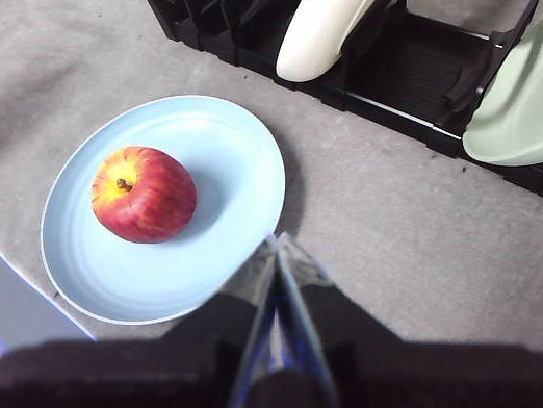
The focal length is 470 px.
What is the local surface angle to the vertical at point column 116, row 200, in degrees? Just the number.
77
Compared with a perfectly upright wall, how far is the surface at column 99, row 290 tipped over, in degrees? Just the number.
68
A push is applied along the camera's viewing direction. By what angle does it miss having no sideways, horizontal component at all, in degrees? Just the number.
29
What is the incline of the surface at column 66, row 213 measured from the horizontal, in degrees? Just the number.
36
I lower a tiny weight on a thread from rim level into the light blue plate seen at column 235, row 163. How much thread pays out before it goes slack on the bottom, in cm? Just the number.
2
